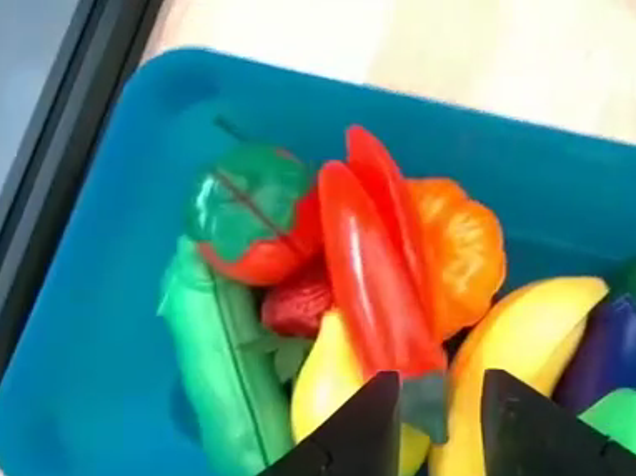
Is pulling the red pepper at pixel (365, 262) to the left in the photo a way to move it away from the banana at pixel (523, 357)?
Yes.

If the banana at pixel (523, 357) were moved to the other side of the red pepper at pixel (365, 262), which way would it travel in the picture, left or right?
Left.

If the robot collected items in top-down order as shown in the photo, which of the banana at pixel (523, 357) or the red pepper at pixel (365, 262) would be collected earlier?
The red pepper.

